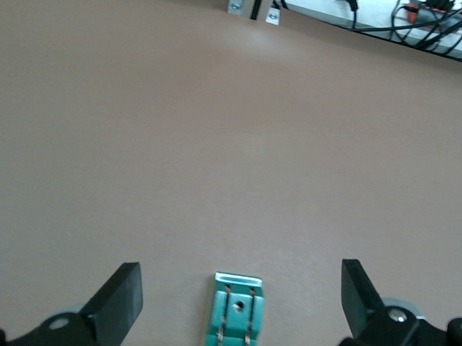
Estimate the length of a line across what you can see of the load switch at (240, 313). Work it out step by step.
Actual size: about 4.3 cm
Edges: (211, 308), (262, 317)
Apparent size = sqrt((262 - 211)^2 + (317 - 308)^2) = 52 px
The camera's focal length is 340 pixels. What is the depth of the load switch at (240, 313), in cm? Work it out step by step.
Depth = focal length * actual size / apparent size = 340 * 4.3 / 52 = 28.1 cm
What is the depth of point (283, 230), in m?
0.36
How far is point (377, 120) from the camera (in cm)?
46.9
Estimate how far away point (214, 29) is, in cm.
47.4
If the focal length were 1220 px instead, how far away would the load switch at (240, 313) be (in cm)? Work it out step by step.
Depth = focal length * actual size / apparent size = 1220 * 4.3 / 52 = 100.9 cm
